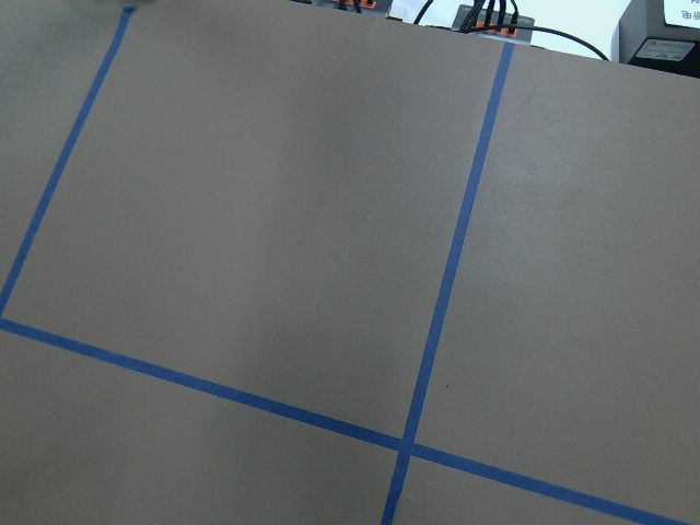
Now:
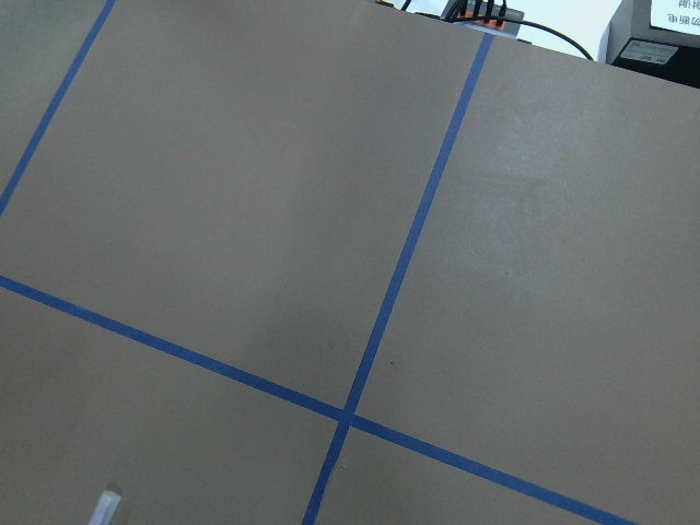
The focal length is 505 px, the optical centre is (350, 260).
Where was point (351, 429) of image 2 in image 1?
[412, 458]
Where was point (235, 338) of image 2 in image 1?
[282, 373]
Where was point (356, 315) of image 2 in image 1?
[404, 339]
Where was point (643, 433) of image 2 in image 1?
out of view
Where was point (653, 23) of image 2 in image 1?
[668, 21]
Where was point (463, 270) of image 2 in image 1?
[510, 284]
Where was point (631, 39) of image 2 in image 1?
[648, 39]
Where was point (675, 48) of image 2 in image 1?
[691, 44]
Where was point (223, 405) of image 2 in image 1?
[276, 444]
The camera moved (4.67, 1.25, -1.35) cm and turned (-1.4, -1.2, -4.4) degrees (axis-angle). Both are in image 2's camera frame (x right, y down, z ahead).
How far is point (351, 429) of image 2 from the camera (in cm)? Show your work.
In image 1: (412, 458)
Lens distortion: small
Without the rotation = (412, 458) rotated by (1.4, 1.2, 4.4) degrees = (407, 449)
Disparity in x = 407 - 351 = 56 px
Pixels from centre = 407 - 350 = 57 px
Depth = (focal length * move right - pixels from centre * move ahead) / disparity = (505 * 4.67 - 57 * (-1.35)) / 56 = (2358.35 - (-76.95)) / 56 = 2435.3 / 56 = 43.5 cm
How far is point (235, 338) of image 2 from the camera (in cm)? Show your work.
In image 1: (282, 373)
Lens distortion: small
Without the rotation = (282, 373) rotated by (1.4, 1.2, 4.4) degrees = (285, 355)
Disparity in x = 285 - 235 = 50 px
Pixels from centre = 285 - 350 = -65 px
Depth = (focal length * move right - pixels from centre * move ahead) / disparity = (505 * 4.67 - (-65) * (-1.35)) / 50 = (2358.35 - 87.75) / 50 = 2270.6 / 50 = 45.4 cm
